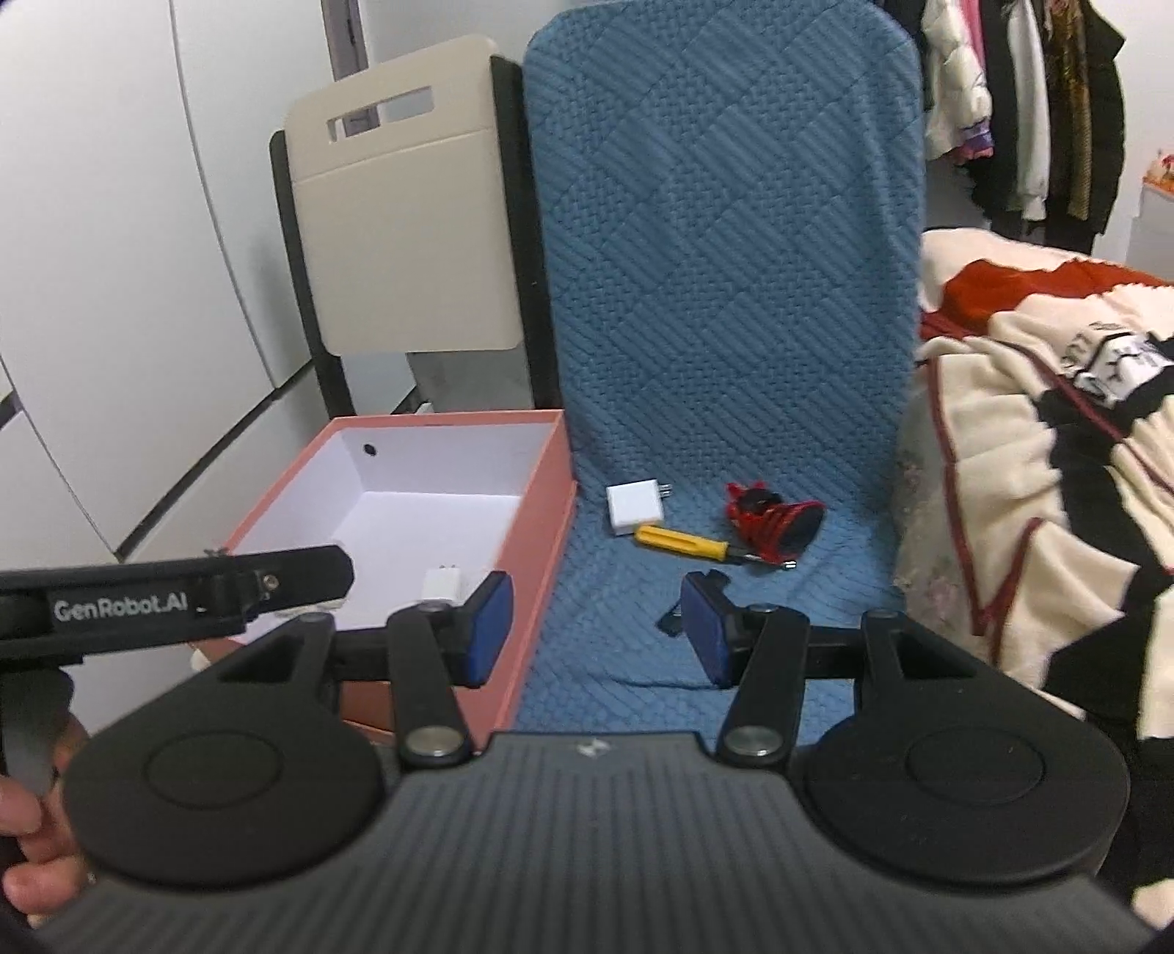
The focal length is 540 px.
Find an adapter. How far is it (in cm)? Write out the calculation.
Location: (632, 506)
Opposite edges: (609, 511), (661, 503)
Size in pixels = sqrt((661 - 609)**2 + (511 - 503)**2) = 53 px
Physical size ~ 5.6 cm
Depth = focal length * physical size / size in pixels = 540 * 5.6 / 53 = 57.1 cm
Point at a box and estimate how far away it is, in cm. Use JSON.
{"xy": [544, 506], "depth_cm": 51.0}
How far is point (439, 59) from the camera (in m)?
0.430
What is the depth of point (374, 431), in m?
0.642
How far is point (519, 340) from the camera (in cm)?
57.5
